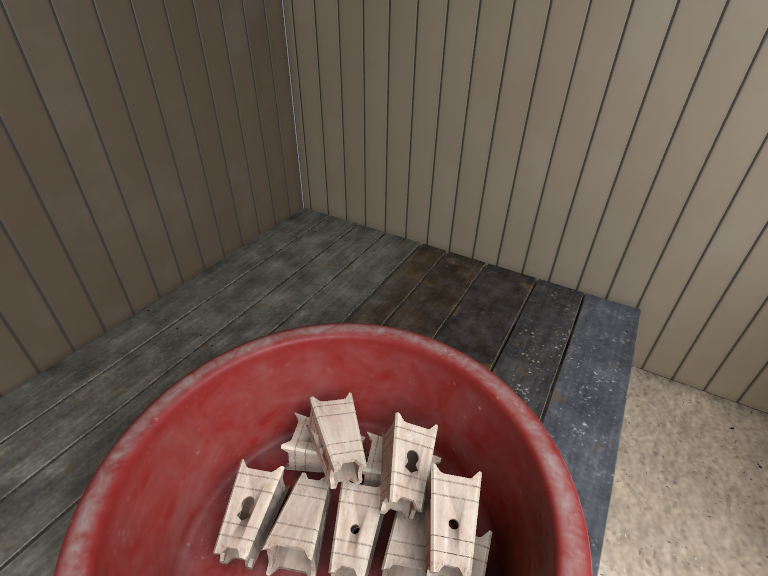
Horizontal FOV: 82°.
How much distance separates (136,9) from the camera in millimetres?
1146

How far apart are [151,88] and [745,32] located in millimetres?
1508

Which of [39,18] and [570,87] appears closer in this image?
[39,18]

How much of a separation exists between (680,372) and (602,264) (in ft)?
1.583

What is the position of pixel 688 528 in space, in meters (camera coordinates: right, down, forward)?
(0.800, 0.632, 1.159)

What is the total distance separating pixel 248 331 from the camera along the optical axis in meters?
1.366

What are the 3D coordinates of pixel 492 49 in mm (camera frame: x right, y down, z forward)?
(320, -703, 1299)

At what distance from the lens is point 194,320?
140.2cm

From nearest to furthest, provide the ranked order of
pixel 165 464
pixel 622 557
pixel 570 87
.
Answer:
pixel 165 464, pixel 622 557, pixel 570 87

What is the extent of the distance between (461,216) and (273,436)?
1023 millimetres

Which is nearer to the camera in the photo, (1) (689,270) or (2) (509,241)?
(1) (689,270)

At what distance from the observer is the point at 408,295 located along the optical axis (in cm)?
152.8

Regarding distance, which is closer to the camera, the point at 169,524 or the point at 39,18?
the point at 169,524

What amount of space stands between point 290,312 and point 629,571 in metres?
1.151

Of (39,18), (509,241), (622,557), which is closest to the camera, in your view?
(39,18)

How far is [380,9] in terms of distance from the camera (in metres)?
1.401

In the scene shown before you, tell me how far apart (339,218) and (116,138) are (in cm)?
92.5

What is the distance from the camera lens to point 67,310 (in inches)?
48.67

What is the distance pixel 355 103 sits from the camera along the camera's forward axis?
1621 mm

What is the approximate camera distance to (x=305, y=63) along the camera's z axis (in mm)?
1639

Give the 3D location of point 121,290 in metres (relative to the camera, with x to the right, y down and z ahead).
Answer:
(-0.811, 0.008, 1.362)

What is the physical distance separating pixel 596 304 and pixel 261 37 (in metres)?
1.471

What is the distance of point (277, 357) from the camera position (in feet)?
3.091
